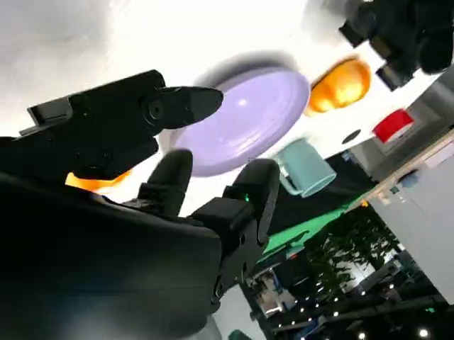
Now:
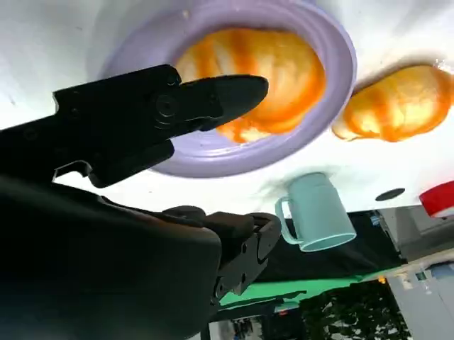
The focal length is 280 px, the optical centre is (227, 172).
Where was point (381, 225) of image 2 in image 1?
[352, 159]
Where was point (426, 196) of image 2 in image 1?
[377, 129]
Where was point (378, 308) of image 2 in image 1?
[368, 229]
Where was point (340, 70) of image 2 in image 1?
[303, 84]
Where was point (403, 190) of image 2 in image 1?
[359, 130]
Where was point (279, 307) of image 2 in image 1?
[289, 252]
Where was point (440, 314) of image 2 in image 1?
[415, 216]
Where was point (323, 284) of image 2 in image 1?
[320, 221]
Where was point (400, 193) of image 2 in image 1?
[358, 133]
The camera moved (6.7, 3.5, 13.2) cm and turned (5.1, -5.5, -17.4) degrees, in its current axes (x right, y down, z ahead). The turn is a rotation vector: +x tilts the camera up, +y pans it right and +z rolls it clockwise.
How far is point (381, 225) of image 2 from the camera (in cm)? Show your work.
Same point in image 1: (352, 159)
Lens distortion: small
With the camera's turn undone = (352, 159) rotated by (-5.1, 5.5, 17.4) degrees = (380, 228)
Parallax in y = 228 - 225 = 3 px, too small to triangulate
Depth ~ 100.2 cm
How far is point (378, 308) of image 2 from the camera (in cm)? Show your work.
Same point in image 1: (368, 229)
Lens distortion: small
With the camera's turn undone = (368, 229) rotated by (-5.1, 5.5, 17.4) degrees = (378, 307)
Parallax in y = 307 - 308 = -1 px, too small to triangulate
Depth ~ 331.1 cm
